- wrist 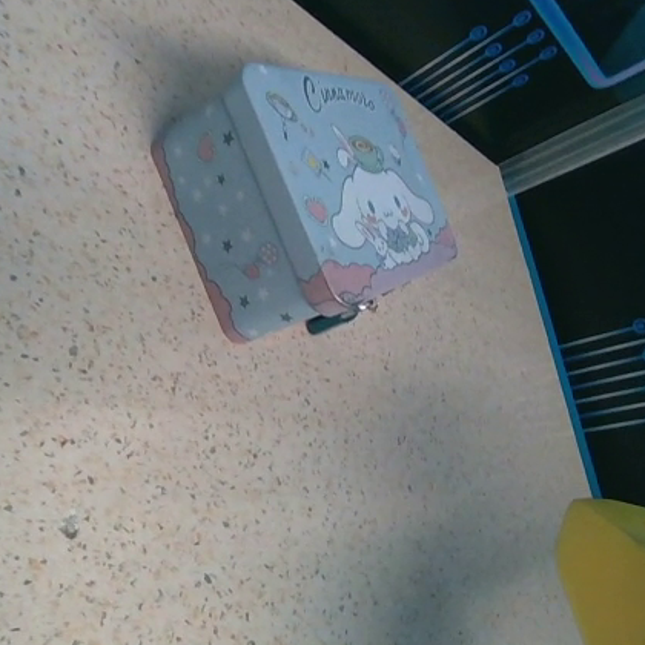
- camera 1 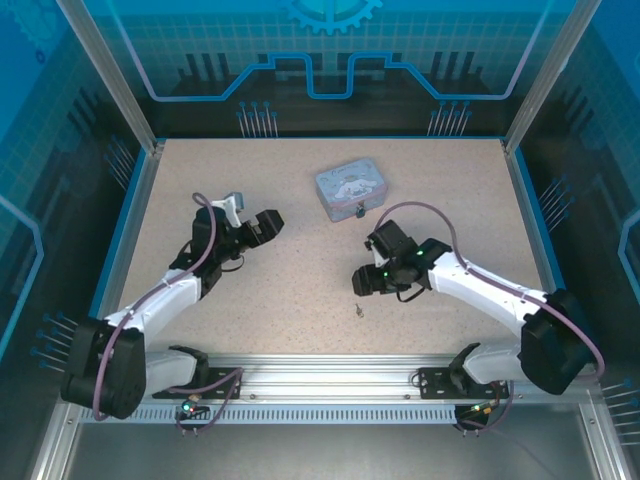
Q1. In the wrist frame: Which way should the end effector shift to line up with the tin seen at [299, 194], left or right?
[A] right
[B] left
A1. A

